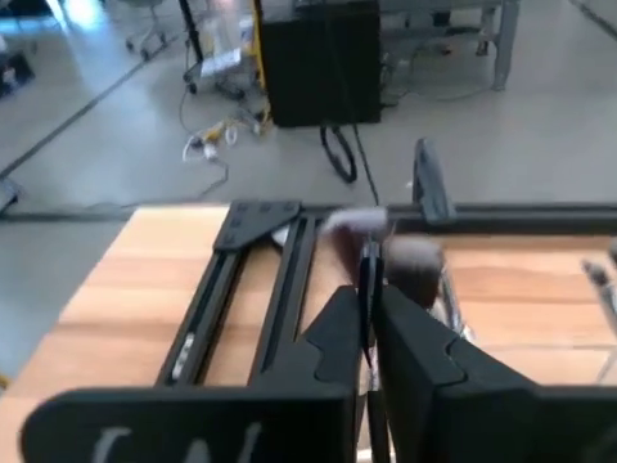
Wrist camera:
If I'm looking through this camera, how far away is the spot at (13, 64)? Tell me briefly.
Its depth is about 11.1 ft.
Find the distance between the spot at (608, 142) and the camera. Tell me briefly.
It's 6.3 ft away.
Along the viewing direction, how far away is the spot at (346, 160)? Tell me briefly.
Looks like 6.9 ft.
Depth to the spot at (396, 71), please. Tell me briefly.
9.5 ft, roughly.
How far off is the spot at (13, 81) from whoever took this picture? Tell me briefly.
11.0 ft.
